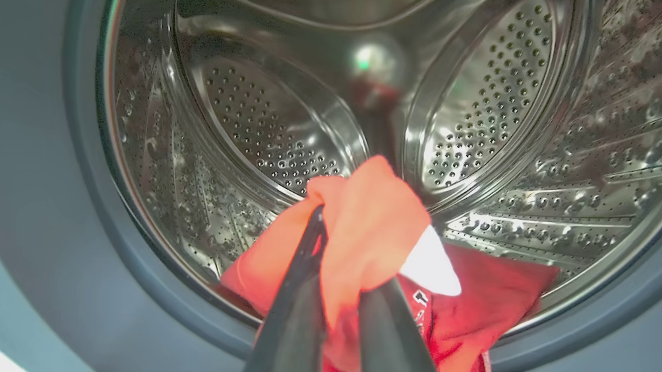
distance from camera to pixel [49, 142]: 13cm.
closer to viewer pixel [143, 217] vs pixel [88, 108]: Pixel [88, 108].
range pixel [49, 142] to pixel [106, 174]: 5cm.
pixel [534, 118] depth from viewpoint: 34cm.
